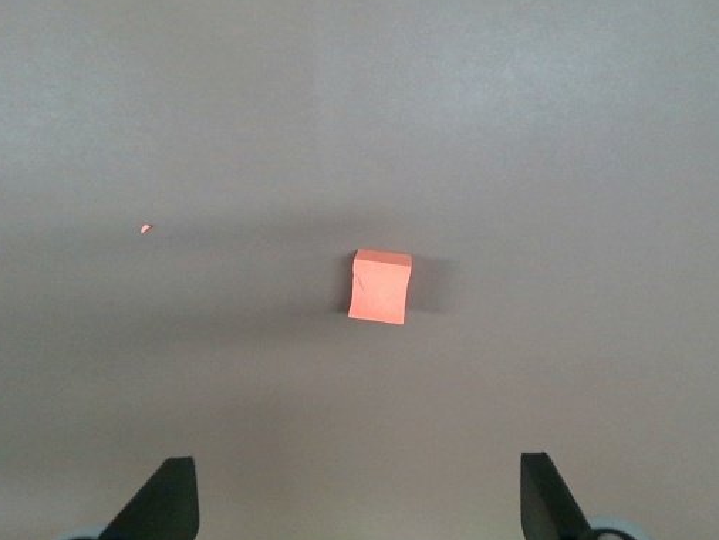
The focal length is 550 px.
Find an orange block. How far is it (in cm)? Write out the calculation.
Location: (378, 286)
Edges: (352, 282), (407, 290)
Apparent size = √((407 − 352)² + (290 − 282)²) = 56 px
Actual size ≈ 5.6 cm
Distance = focal length × actual size ÷ apparent size = 550 × 5.6 ÷ 56 = 55.0 cm
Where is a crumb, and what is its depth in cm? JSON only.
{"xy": [145, 228], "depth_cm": 61.6}
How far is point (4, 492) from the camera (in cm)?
70.0
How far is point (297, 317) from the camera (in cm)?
63.4
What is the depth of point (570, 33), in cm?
55.5
